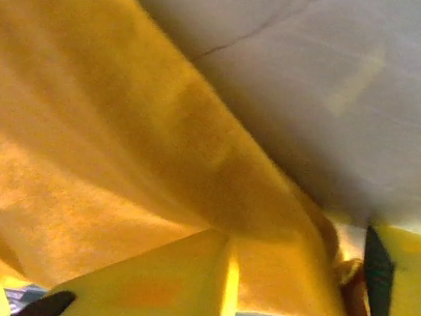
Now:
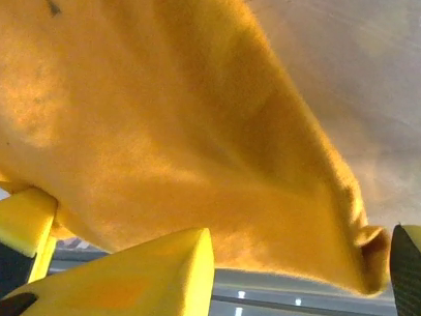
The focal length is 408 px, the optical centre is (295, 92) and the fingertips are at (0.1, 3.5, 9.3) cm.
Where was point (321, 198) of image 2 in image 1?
[299, 244]
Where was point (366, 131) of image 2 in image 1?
[336, 186]
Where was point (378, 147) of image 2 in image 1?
[348, 203]
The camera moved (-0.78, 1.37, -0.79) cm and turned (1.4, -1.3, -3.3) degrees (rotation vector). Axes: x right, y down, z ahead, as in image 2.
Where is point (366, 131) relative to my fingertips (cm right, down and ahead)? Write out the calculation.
Same point in image 1: (336, 186)
Lens distortion: small
With the camera's turn undone = (336, 186) rotated by (-1.4, 1.3, 3.3) degrees = (340, 199)
Parallax in y = 199 - 131 = 68 px
Pixels from centre = 199 - 92 = 107 px
Depth = (focal length · move down - pixels from centre · move ahead) / parallax = (408 · 1.37 - 107 · (-0.79)) / 68 = (558.96 - (-84.53)) / 68 = 643.49 / 68 = 9.5 cm
Right of the camera = (x - centre x) · depth / focal length = (366 - 295) · 9.5 / 408 = 1.7 cm
Down from the camera = (y - centre y) · depth / focal length = (131 - 92) · 9.5 / 408 = 0.9 cm
From the fingertips = (right, down, depth) - fingertips = (1.7, 0.9, 9.5) - (0.1, 3.5, 9.3) = (1.6, -2.6, 0.2) cm
Between the fingers? no
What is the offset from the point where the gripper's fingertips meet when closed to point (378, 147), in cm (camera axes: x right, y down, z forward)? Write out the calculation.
Same point in image 1: (348, 203)
Lens distortion: small
With the camera's turn undone = (348, 203) rotated by (-1.4, 1.3, 3.3) degrees = (351, 217)
Parallax in y = 217 - 147 = 70 px
Pixels from centre = 217 - 92 = 125 px
Depth = (focal length · move down - pixels from centre · move ahead) / parallax = (408 · 1.37 - 125 · (-0.79)) / 70 = (558.96 - (-98.75)) / 70 = 657.71 / 70 = 9.4 cm
Right of the camera = (x - centre x) · depth / focal length = (378 - 295) · 9.4 / 408 = 1.9 cm
Down from the camera = (y - centre y) · depth / focal length = (147 - 92) · 9.4 / 408 = 1.3 cm
From the fingertips = (right, down, depth) - fingertips = (1.9, 1.3, 9.4) - (0.1, 3.5, 9.3) = (1.8, -2.2, 0.1) cm
Between the fingers? no
